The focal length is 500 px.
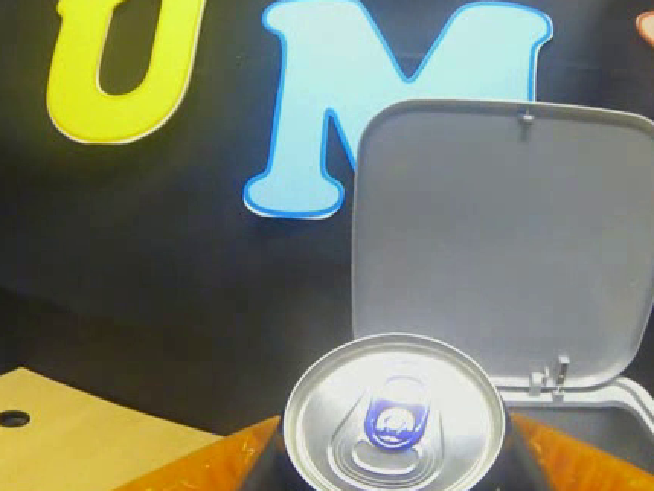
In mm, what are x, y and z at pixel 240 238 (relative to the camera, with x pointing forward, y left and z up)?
(578, 105, 8)

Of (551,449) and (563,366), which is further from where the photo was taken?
(563,366)

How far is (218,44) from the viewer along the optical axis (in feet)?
1.82

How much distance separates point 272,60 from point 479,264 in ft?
1.34

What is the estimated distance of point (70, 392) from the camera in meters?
0.63

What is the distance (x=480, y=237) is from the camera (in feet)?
0.89

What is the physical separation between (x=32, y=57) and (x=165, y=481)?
0.74 metres

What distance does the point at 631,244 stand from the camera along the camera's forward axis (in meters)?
0.25

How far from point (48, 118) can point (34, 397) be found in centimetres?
45.5

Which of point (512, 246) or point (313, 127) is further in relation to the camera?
point (313, 127)

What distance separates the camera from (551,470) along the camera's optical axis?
0.346 feet

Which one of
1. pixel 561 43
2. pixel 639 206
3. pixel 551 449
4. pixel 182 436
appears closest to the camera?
pixel 551 449

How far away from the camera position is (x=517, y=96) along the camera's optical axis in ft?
1.60

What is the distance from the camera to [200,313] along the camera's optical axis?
0.60 m

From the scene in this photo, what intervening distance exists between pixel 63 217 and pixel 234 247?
273mm

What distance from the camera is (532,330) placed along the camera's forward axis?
0.930 feet

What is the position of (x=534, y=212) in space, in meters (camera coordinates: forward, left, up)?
(0.258, -0.118, 0.020)

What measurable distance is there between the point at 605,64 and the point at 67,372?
905mm

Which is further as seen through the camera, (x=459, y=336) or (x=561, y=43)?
(x=561, y=43)

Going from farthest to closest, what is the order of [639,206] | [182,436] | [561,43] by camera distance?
[182,436]
[561,43]
[639,206]

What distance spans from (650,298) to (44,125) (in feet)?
2.45

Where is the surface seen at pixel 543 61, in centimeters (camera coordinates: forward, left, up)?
(48.4, -24.6, 24.1)

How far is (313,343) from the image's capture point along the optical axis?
579mm
